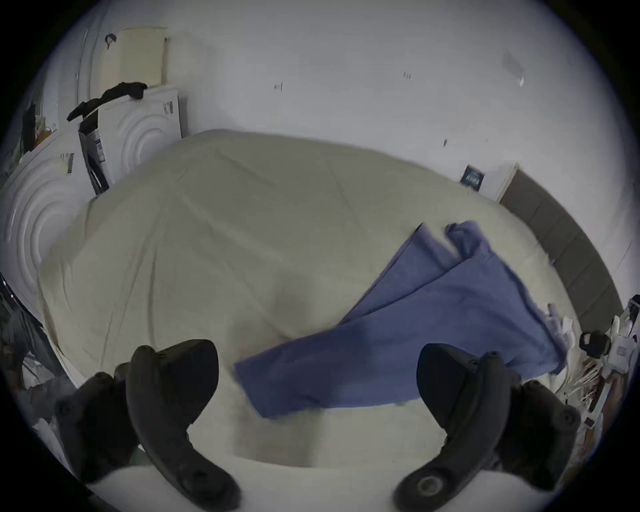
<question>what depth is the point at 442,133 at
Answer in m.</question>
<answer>0.779</answer>
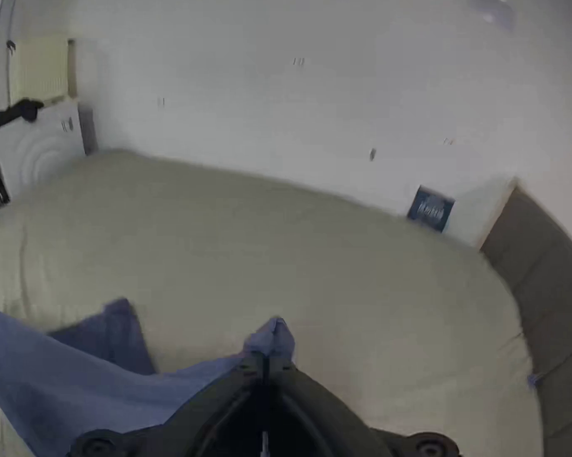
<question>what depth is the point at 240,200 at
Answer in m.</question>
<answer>0.752</answer>
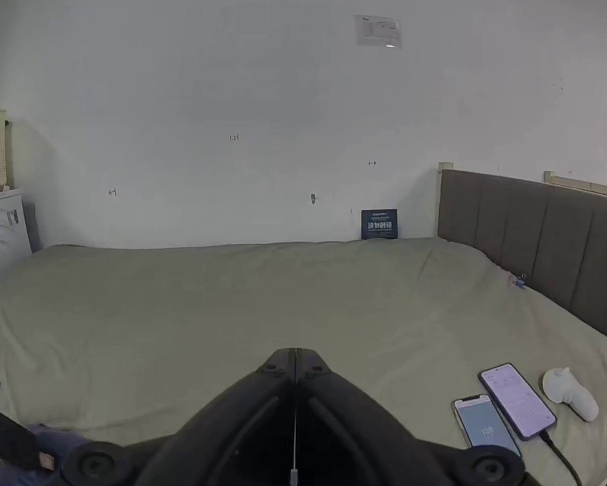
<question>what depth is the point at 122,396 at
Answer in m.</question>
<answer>0.369</answer>
